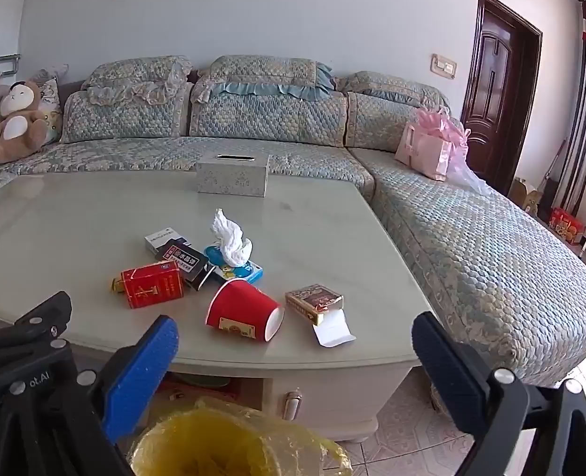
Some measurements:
Depth to the spot at (268, 139), please. (Unit: feet)
5.3 ft

What's the length of the vector from the spot at (407, 9) to the spot at (273, 258)? (Unit: feet)
7.4 ft

Is the spot at (348, 474) or is the spot at (407, 9) the farther one from the camera?
The spot at (407, 9)

Report the depth value at the spot at (478, 101). (Unit: feet)
7.2 ft

In terms of distance from the camera, does the spot at (526, 261) exceed the spot at (273, 258)?
Yes

How far from the camera would you say the spot at (315, 170) is? (Unit: feet)
4.0 ft

What's the distance between the spot at (315, 170) and the spot at (478, 101)? (Unit: feet)
7.3 ft

